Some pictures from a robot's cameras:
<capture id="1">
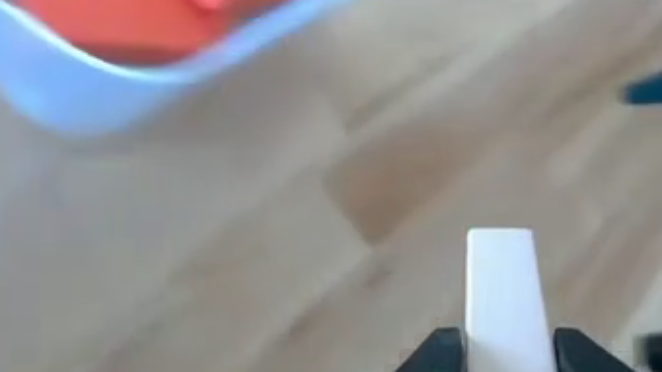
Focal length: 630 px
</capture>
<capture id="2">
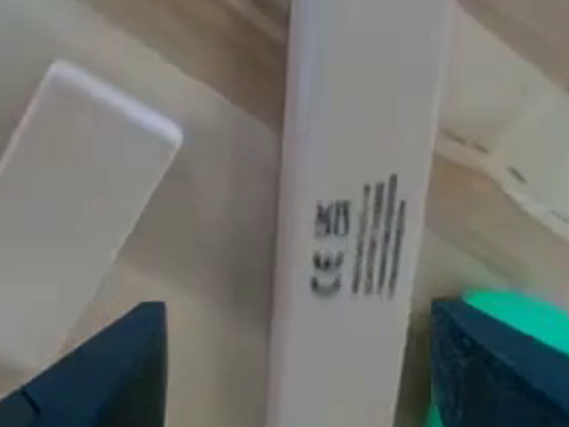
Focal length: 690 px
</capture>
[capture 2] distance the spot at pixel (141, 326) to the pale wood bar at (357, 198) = 0.073m
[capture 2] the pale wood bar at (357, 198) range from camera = 0.155m
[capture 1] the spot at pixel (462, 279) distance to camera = 0.281m
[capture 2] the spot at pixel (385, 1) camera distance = 0.144m
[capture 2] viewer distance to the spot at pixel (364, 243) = 0.159m
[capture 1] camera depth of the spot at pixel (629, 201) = 0.351m
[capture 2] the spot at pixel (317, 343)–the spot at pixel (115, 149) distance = 0.066m
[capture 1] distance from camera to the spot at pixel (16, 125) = 0.216m
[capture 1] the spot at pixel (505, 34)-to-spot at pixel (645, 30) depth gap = 0.066m
